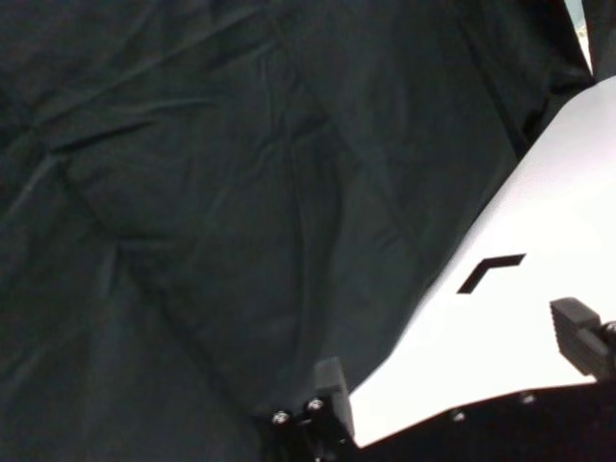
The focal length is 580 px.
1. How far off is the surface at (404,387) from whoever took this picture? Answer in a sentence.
From the lens, the surface at (404,387) is about 39.8 centimetres away.
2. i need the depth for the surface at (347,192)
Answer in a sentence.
From the lens, the surface at (347,192) is about 43.4 centimetres away.
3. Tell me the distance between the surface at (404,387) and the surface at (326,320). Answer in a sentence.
The distance of the surface at (404,387) from the surface at (326,320) is about 7.2 centimetres.
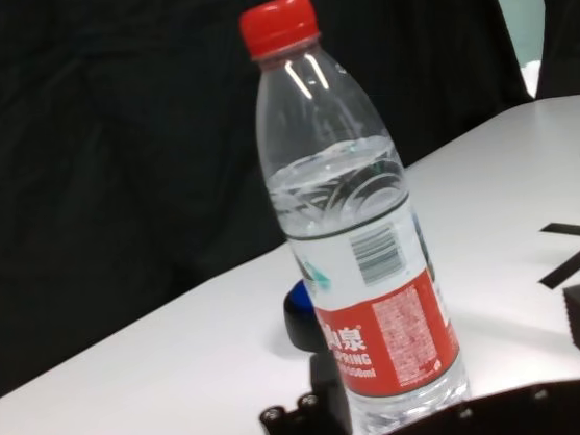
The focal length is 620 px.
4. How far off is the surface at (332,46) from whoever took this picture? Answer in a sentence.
From the lens, the surface at (332,46) is about 68.9 centimetres away.
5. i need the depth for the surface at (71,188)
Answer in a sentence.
From the lens, the surface at (71,188) is about 58.4 centimetres away.
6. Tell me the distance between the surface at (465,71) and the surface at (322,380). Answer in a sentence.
The distance of the surface at (465,71) from the surface at (322,380) is about 77.6 centimetres.
